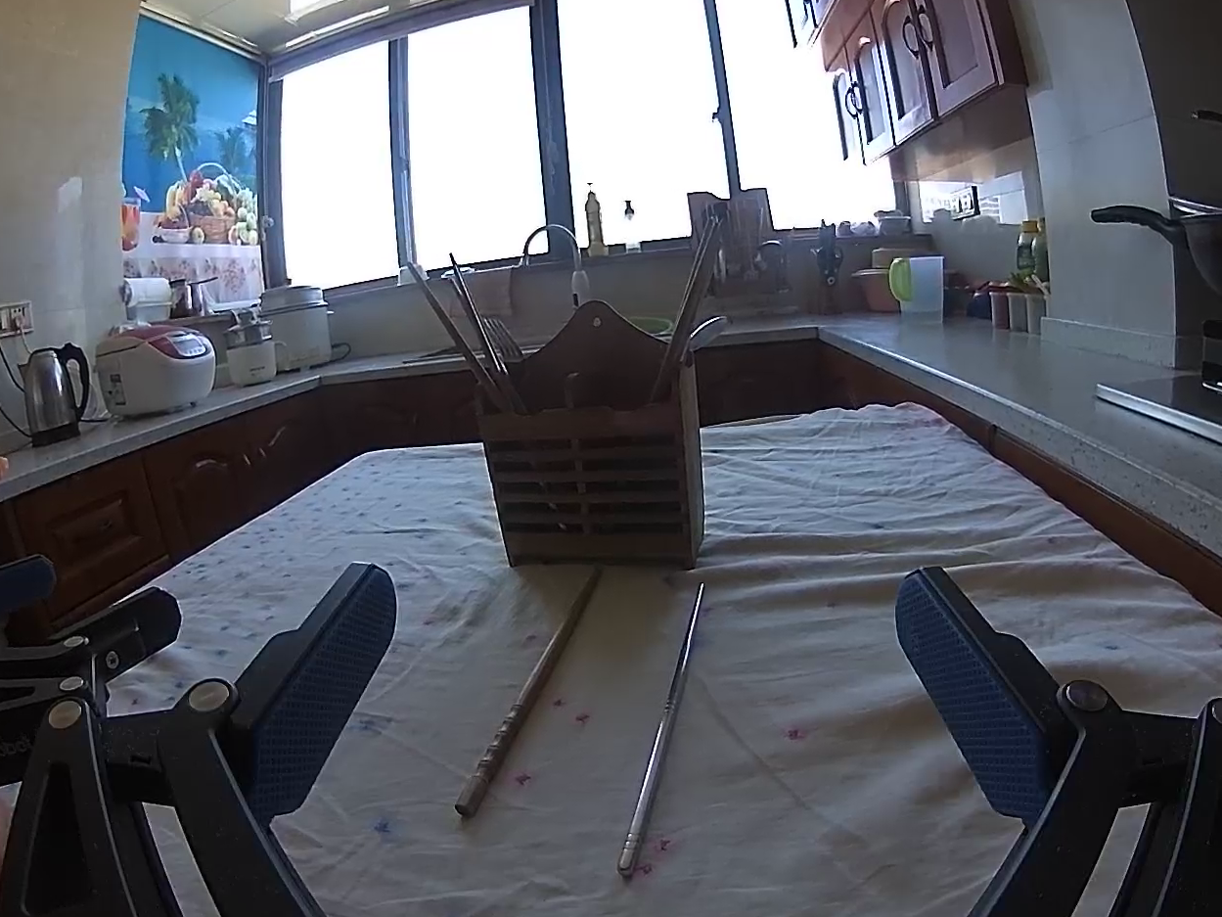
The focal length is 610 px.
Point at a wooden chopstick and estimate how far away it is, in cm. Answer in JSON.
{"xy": [512, 721], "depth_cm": 24.9}
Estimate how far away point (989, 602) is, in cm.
29.6
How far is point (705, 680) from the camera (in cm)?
27.7
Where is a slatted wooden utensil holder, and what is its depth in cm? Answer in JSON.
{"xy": [593, 479], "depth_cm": 40.9}
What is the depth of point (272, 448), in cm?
139.1
